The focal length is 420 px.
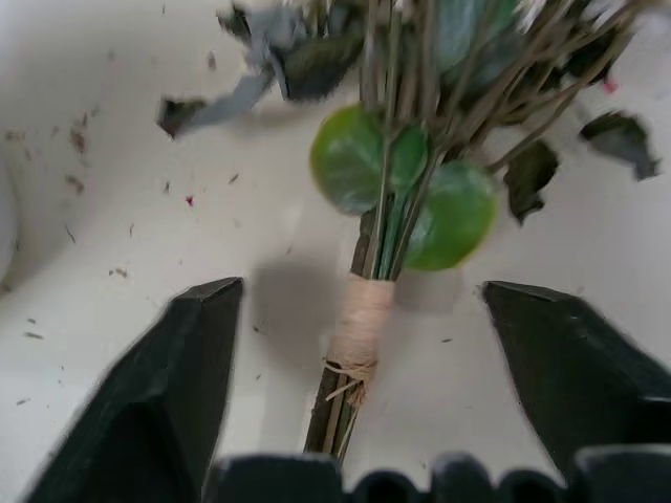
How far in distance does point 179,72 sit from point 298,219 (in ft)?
0.189

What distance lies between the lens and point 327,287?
4.66 inches

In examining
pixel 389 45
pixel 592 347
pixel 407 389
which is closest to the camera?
pixel 592 347

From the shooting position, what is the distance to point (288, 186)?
122 mm

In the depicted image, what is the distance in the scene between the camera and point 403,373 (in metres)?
0.114

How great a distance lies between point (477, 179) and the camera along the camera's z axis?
0.101m

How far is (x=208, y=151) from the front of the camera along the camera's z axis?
0.402 ft

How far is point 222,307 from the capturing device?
9.0cm

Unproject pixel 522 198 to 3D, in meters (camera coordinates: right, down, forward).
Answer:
(0.054, -0.014, 0.115)

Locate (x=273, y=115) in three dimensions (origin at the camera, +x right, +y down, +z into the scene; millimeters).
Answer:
(-17, -40, 124)

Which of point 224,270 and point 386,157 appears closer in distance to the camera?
point 386,157

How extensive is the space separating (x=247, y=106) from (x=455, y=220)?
62 mm

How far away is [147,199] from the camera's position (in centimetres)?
12.0

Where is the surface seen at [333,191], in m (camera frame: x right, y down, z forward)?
(0.001, -0.014, 0.099)

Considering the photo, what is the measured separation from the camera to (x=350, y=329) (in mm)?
98

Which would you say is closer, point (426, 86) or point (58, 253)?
point (426, 86)

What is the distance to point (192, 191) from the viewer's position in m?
0.121

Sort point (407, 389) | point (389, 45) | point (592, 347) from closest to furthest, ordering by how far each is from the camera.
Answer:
point (592, 347), point (389, 45), point (407, 389)

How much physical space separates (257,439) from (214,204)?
0.219 feet

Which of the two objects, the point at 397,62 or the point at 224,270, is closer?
the point at 397,62

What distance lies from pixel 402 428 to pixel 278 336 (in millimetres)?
42

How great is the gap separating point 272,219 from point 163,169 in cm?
3.5

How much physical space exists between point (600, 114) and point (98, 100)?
153 millimetres
